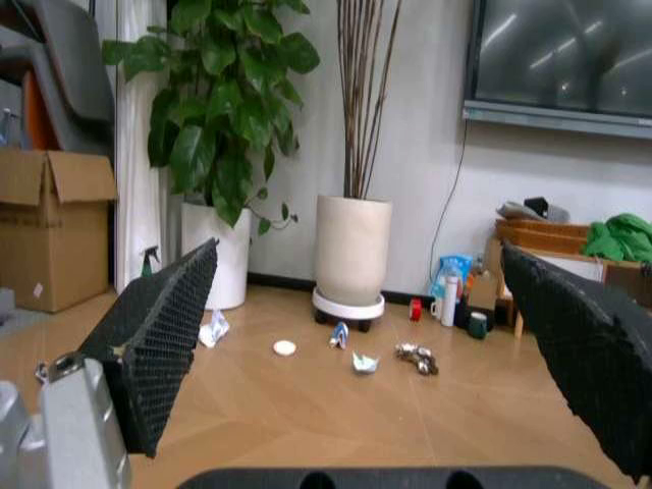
Input: Where in the image can you see the wall screen? Answer in JSON.
Output: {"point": [565, 56]}
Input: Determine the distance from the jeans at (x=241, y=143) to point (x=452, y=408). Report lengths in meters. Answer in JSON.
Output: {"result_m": null}
